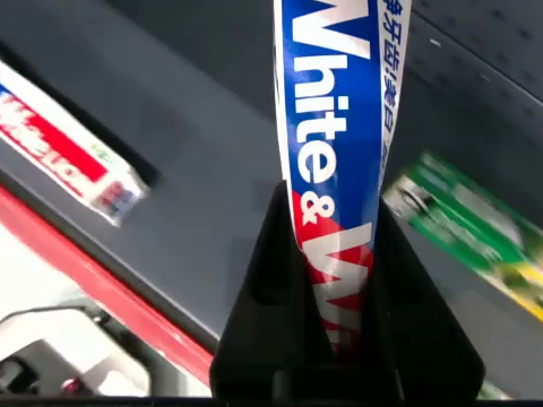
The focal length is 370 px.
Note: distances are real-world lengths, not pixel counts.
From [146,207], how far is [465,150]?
287 mm

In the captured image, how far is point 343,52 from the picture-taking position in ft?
0.25

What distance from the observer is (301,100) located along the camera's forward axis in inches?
3.05

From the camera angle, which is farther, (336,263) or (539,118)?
(539,118)

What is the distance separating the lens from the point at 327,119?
77 millimetres

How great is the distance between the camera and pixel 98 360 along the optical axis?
0.86 metres

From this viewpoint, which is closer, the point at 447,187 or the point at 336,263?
the point at 336,263

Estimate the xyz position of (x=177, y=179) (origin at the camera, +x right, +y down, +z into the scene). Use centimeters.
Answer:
(-7.1, -1.9, 28.8)

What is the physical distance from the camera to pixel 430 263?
0.29m

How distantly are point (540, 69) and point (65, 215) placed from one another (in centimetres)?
38.5

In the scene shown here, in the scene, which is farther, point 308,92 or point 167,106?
point 167,106

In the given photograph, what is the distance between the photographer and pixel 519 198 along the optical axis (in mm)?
327

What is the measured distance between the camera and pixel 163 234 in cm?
27.1

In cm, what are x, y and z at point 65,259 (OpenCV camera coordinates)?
(-14.6, 4.0, 27.4)

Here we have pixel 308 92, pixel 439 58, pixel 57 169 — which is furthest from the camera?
pixel 439 58

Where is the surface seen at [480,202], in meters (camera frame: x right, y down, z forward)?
(0.152, -0.001, 0.257)

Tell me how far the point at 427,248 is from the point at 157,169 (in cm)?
22.2

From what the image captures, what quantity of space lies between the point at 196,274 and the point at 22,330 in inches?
32.16

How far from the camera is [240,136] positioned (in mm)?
308

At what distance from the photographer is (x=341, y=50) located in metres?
0.07

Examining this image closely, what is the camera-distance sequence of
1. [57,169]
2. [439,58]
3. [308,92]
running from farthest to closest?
[439,58] > [57,169] > [308,92]

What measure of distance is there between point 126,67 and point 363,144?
12.17 inches

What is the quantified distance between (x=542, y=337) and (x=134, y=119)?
1.219ft
